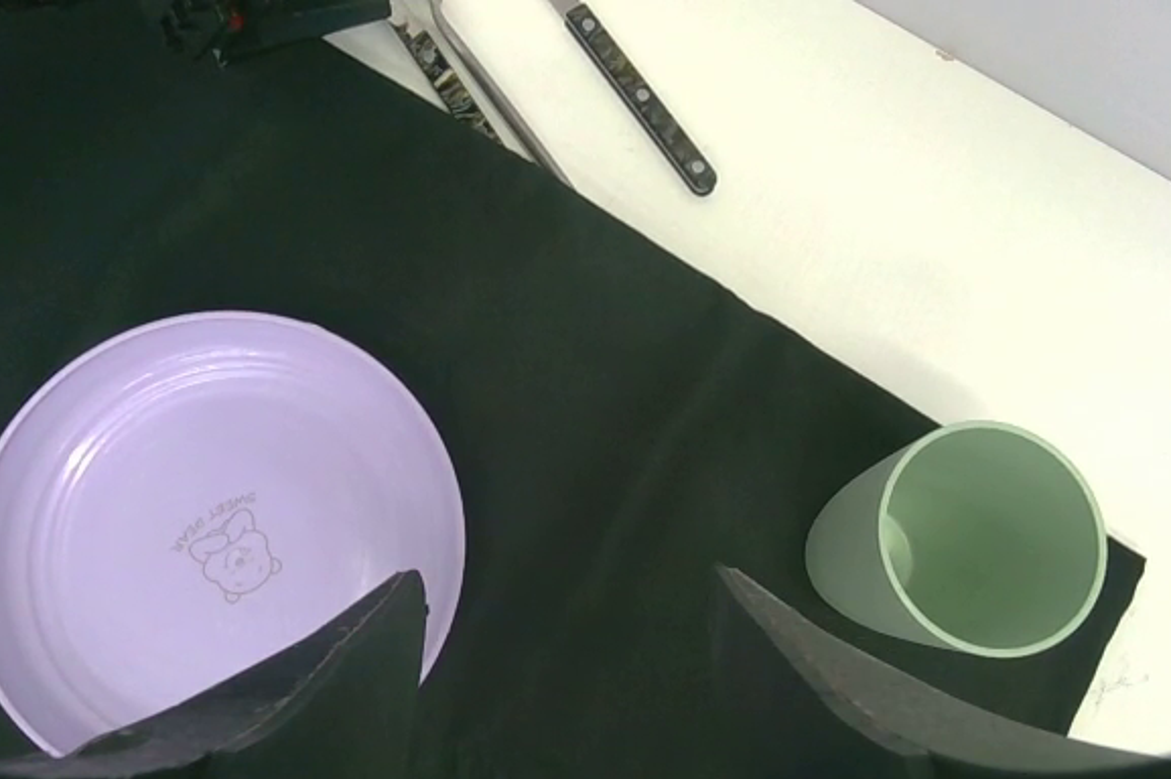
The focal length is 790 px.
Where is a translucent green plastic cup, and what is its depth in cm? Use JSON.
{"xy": [967, 546], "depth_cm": 32.6}
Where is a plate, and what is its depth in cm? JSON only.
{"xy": [224, 475], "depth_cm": 34.1}
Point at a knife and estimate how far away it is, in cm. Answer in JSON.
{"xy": [656, 110], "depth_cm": 38.4}
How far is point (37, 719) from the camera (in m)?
0.302
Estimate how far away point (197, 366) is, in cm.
34.0
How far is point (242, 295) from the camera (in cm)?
36.0
